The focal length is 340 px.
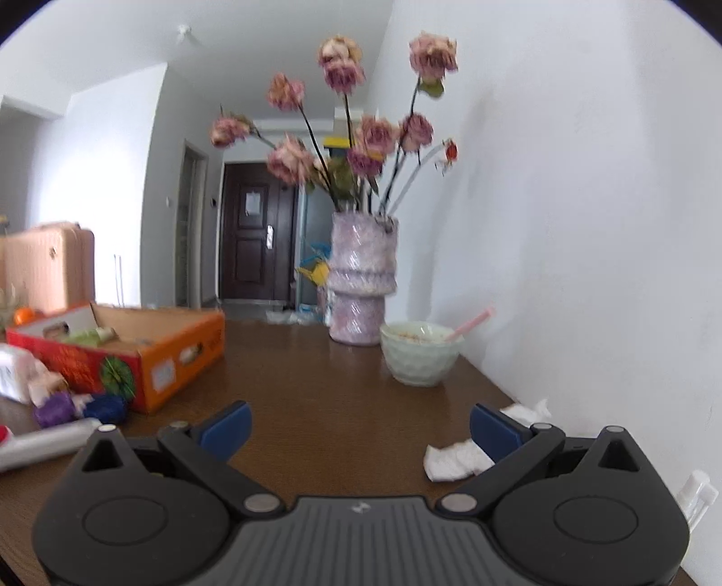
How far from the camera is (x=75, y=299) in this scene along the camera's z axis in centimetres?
58.5

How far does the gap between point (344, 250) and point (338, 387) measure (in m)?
0.265

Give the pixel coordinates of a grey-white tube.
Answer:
[45, 443]

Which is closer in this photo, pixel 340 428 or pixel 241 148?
pixel 340 428

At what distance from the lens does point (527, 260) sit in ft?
1.341

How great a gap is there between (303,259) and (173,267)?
61.14 inches

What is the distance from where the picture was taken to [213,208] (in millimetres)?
4284

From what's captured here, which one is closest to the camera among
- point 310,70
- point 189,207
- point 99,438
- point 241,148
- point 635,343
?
point 99,438

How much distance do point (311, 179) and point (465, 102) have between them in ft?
1.270

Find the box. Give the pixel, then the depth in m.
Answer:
[149,360], 0.299 m

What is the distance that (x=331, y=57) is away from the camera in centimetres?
40.4

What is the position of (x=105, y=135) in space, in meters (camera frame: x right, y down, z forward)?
(-2.461, -1.812, 2.085)

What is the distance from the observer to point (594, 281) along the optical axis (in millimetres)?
281

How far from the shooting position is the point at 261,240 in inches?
184.41

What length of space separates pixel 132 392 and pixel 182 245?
13.026ft

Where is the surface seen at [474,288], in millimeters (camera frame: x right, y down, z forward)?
(199, -66, 574)

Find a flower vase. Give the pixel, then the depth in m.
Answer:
[361, 280], 0.586 m

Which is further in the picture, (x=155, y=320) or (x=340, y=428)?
(x=155, y=320)

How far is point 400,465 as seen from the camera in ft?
0.900

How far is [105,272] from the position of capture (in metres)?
2.414
